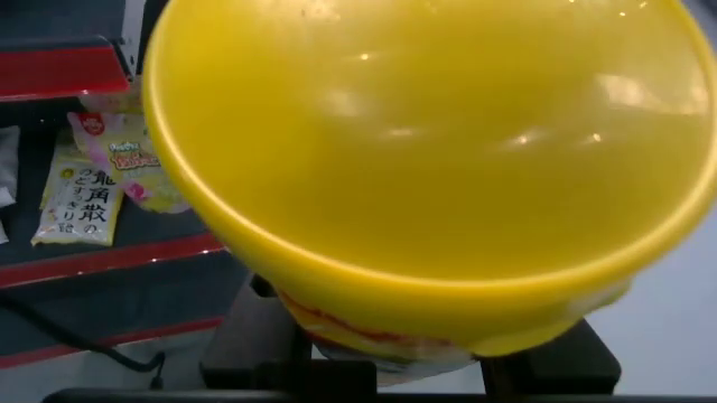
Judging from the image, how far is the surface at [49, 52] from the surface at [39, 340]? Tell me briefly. It's about 96.3 cm.
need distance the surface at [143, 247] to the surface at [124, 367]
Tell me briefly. I'd say 56.6 cm.
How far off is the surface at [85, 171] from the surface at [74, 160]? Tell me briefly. Around 3.5 cm.
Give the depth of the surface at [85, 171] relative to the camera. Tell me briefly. It's about 70.2 cm away.
